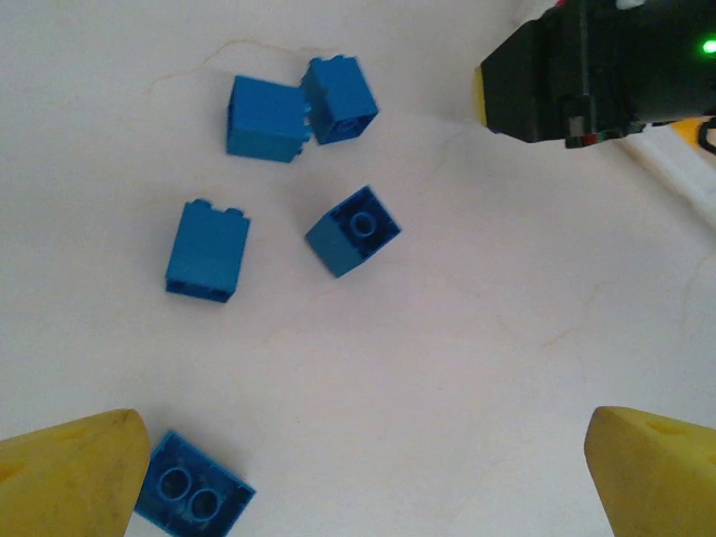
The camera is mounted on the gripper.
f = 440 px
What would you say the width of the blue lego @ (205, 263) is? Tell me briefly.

Just about 3.0 centimetres.

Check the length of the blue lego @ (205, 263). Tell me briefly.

It's about 4.6 centimetres long.

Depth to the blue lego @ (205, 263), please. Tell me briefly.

The camera is 20.3 centimetres from the blue lego @ (205, 263).

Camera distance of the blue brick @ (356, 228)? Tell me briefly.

About 23.9 centimetres.

